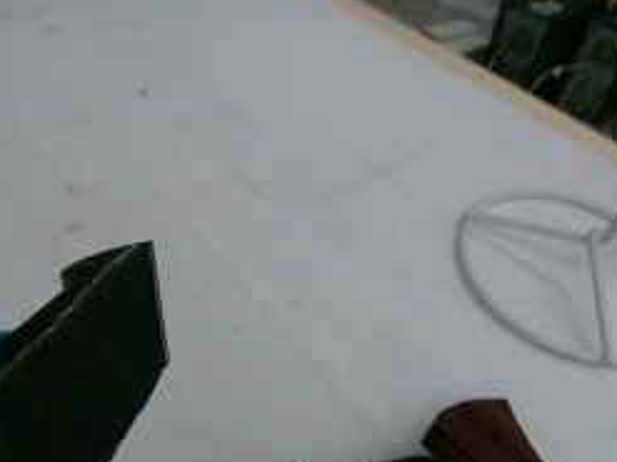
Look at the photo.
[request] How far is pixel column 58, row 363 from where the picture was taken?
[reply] 6.6 cm
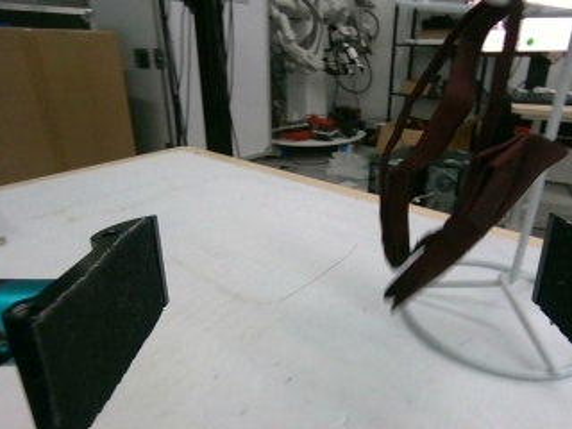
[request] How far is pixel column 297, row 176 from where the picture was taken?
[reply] 58.2 cm
